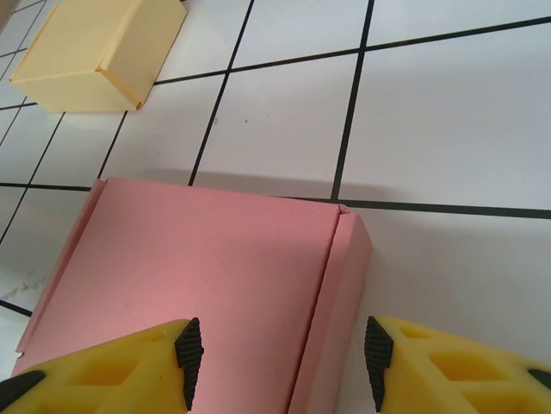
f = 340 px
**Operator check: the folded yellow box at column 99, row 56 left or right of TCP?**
left

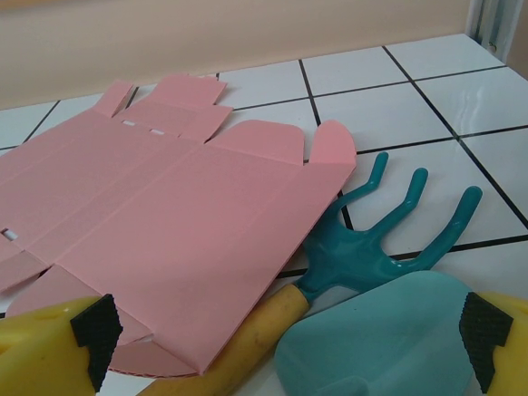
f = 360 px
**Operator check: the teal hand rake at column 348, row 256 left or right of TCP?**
right

